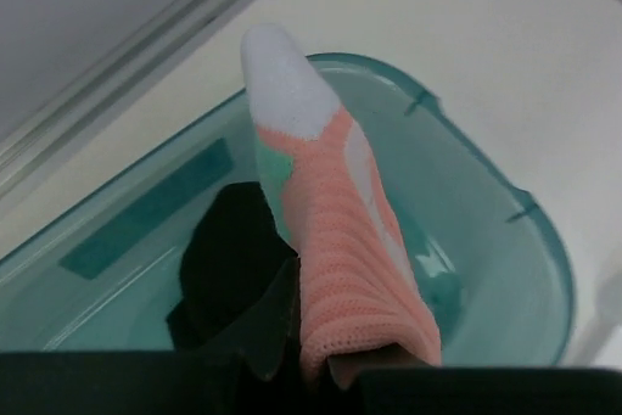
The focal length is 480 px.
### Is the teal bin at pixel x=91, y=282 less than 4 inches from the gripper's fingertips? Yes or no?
no

